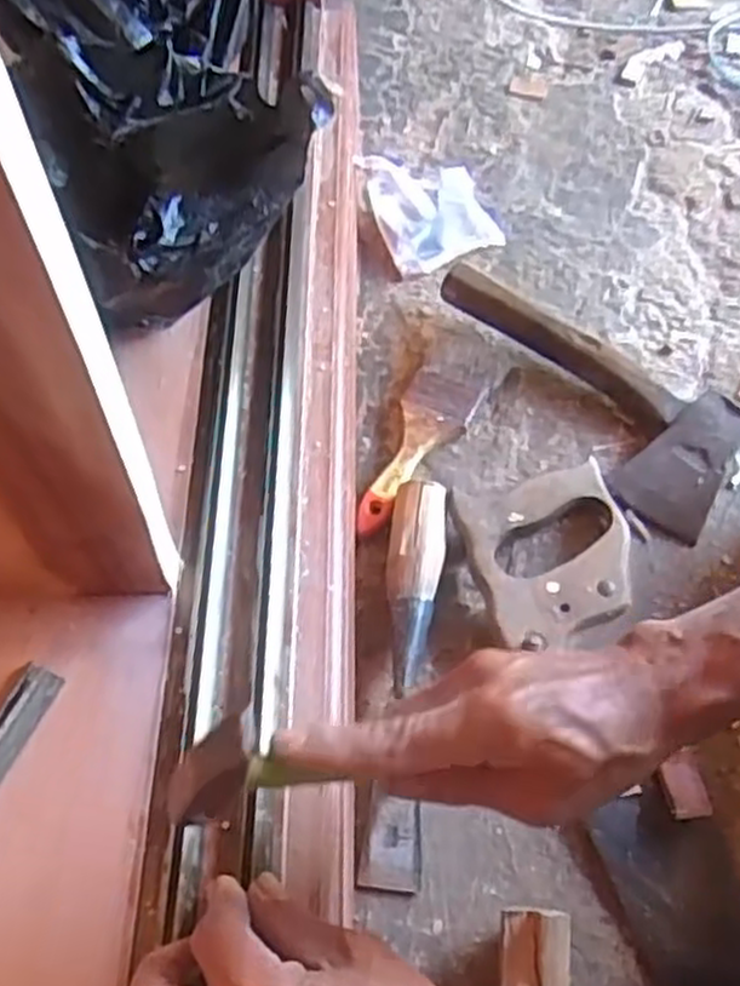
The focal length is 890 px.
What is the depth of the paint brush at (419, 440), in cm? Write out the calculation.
Opposite edges: (463, 365), (358, 536)
True size parallel to the image plane ≈ 15.6 cm
Size in the image = √((463 - 358)² + (536 - 365)²) = 201 px
Distance = focal length · true size / size in the image = 890 · 15.6 / 201 = 69.1 cm
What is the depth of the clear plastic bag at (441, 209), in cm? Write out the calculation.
Opposite edges: (382, 154), (438, 274)
True size parallel to the image plane ≈ 12.0 cm
Size in the image = √((438 - 382)² + (274 - 154)²) = 132 px
Distance = focal length · true size / size in the image = 890 · 12.0 / 132 = 80.9 cm
